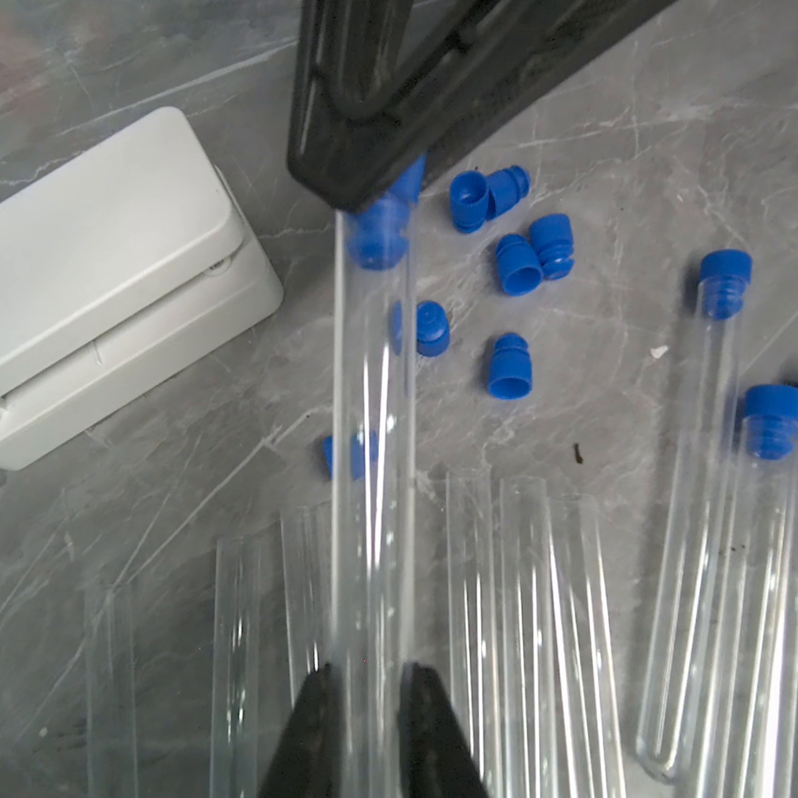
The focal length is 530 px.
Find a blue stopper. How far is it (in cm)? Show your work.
Location: (508, 359)
Edges: (510, 333), (510, 399)
Size in pixels = 399 − 333 = 66 px
Physical size ≈ 2.3 cm
Depth = focal length × physical size / size in pixels = 530 × 2.3 / 66 = 18.5 cm
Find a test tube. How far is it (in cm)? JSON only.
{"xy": [712, 337], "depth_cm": 19.0}
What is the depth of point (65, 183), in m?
0.196
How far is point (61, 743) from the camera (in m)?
0.186
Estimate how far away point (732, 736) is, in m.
0.153
